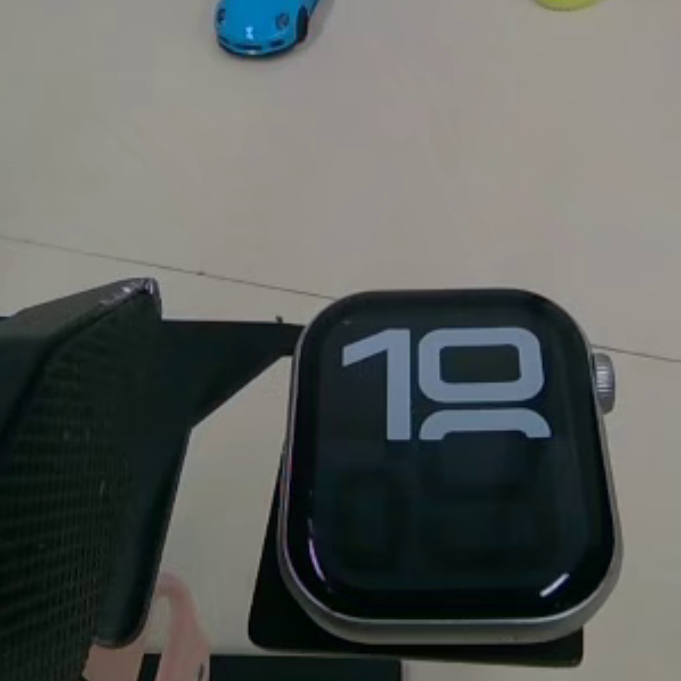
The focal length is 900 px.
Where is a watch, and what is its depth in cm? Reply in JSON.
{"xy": [447, 452], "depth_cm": 9.6}
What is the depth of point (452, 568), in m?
0.089
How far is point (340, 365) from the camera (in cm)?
10.4
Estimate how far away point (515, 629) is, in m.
0.088
